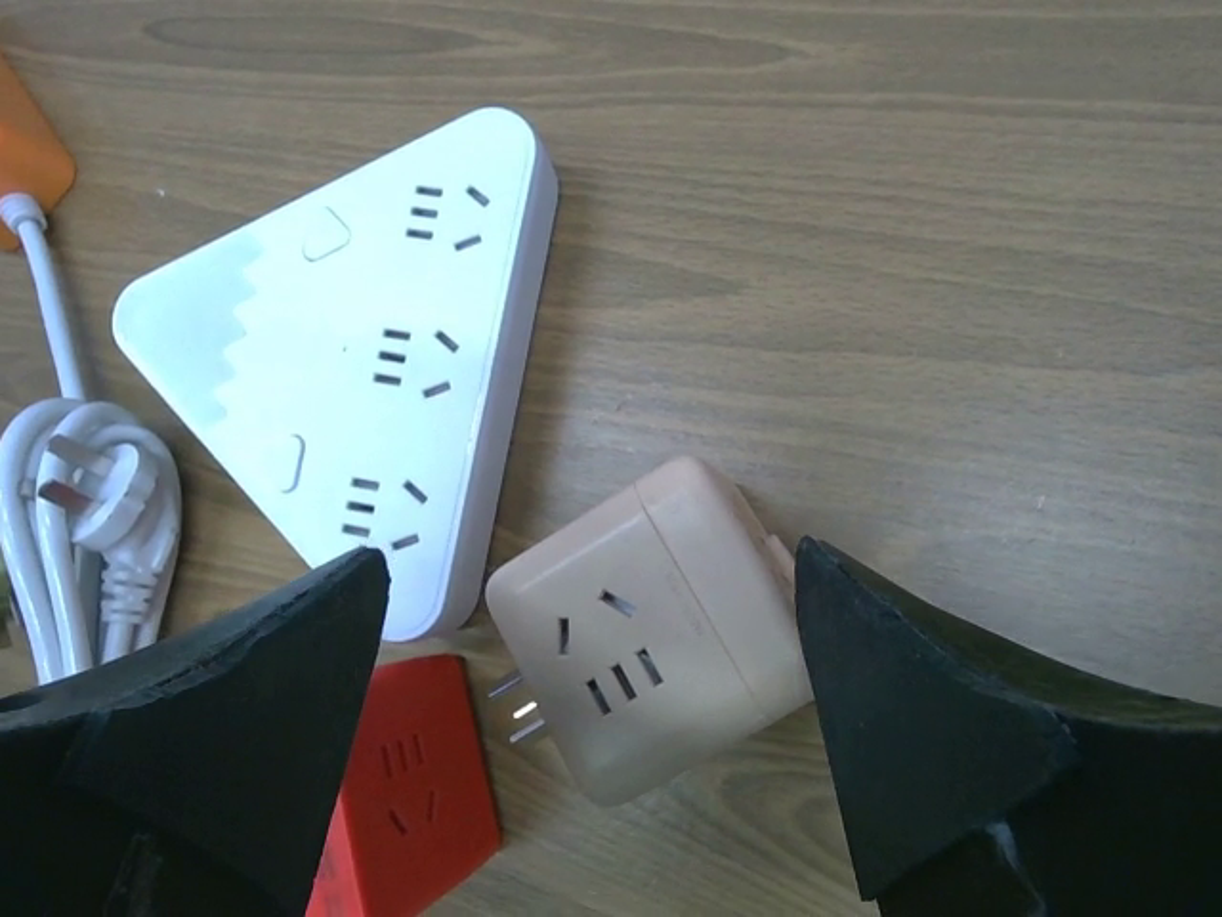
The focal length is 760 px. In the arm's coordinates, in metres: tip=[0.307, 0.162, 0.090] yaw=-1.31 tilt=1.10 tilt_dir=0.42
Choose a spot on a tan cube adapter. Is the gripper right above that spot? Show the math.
Tan cube adapter: pixel (659, 640)
Where the gripper would land: (602, 564)
Error right in the image ≈ 0.011 m
Error up in the image ≈ -0.015 m
Image right, in the arm's axes = (cos(yaw), sin(yaw)) = (cos(-1.31), sin(-1.31)) = (0.258, -0.966)
Image up, in the arm's axes = (-sin(yaw), cos(yaw)) = (0.966, 0.258)
Move = error right · image right + error up · image up = 0.011 · (0.258, -0.966) + (-0.015) · (0.966, 0.258) = (-0.012, -0.014) m
Target = tip + move = (0.307, 0.162) + (-0.012, -0.014) = (0.295, 0.148) m
Length of the move = √((-0.012)² + (-0.014)²) = 0.018 m
Lined up (within 0.02 m)? 0.018 < 0.02, so yes
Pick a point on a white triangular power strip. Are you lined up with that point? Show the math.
White triangular power strip: pixel (363, 363)
Where the gripper would land: (602, 564)
Error right in the image ≈ -0.075 m
Error up in the image ≈ 0.058 m
Image right, in the arm's axes = (cos(yaw), sin(yaw)) = (cos(-1.31), sin(-1.31)) = (0.258, -0.966)
Image up, in the arm's axes = (-sin(yaw), cos(yaw)) = (0.966, 0.258)
Move = error right · image right + error up · image up = -0.075 · (0.258, -0.966) + 0.058 · (0.966, 0.258) = (0.037, 0.087) m
Target = tip + move = (0.307, 0.162) + (0.037, 0.087) = (0.344, 0.249) m
Length of the move = √(0.037² + 0.087²) = 0.095 m
Lined up (within 0.02 m)? 0.095 ≥ 0.02, so no
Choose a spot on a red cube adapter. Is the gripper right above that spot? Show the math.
Red cube adapter: pixel (401, 803)
Where the gripper would land: (602, 564)
Error right in the image ≈ -0.057 m
Error up in the image ≈ -0.054 m
Image right, in the arm's axes = (cos(yaw), sin(yaw)) = (cos(-1.31), sin(-1.31)) = (0.258, -0.966)
Image up, in the arm's axes = (-sin(yaw), cos(yaw)) = (0.966, 0.258)
Move = error right · image right + error up · image up = -0.057 · (0.258, -0.966) + (-0.054) · (0.966, 0.258) = (-0.067, 0.041) m
Target = tip + move = (0.307, 0.162) + (-0.067, 0.041) = (0.240, 0.203) m
Length of the move = √((-0.067)² + 0.041²) = 0.079 m
Lined up (within 0.02 m)? 0.079 ≥ 0.02, so no
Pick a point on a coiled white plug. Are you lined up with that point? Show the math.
Coiled white plug: pixel (86, 501)
Where the gripper would land: (602, 564)
Error right in the image ≈ -0.173 m
Error up in the image ≈ 0.026 m
Image right, in the arm's axes = (cos(yaw), sin(yaw)) = (cos(-1.31), sin(-1.31)) = (0.258, -0.966)
Image up, in the arm's axes = (-sin(yaw), cos(yaw)) = (0.966, 0.258)
Move = error right · image right + error up · image up = -0.173 · (0.258, -0.966) + 0.026 · (0.966, 0.258) = (-0.020, 0.174) m
Target = tip + move = (0.307, 0.162) + (-0.020, 0.174) = (0.287, 0.336) m
Length of the move = √((-0.020)² + 0.174²) = 0.175 m
Lined up (within 0.02 m)? 0.175 ≥ 0.02, so no
